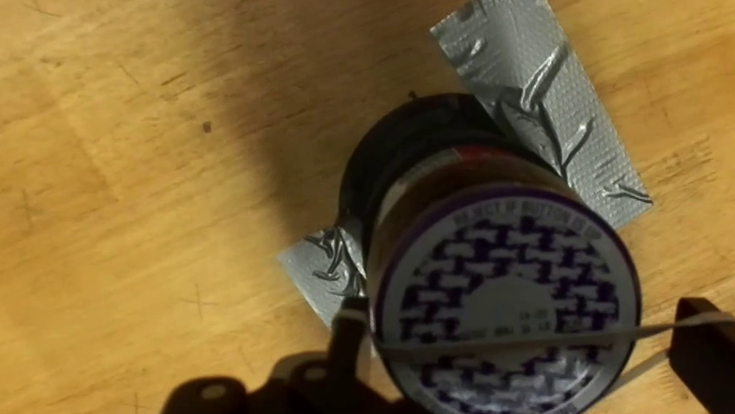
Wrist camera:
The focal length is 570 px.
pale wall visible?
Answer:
no
Find the distance between the pale elastic seen at (x=527, y=341) and the camera. (in cm)
Answer:
14.4
Taking depth into account, what's the distance between the spot at (x=255, y=319) and the spot at (x=715, y=333), in cm?
Answer:
20.8
Which object, the spot at (x=620, y=216) or the spot at (x=542, y=277), has more distance to the camera?
Answer:
spot at (x=620, y=216)
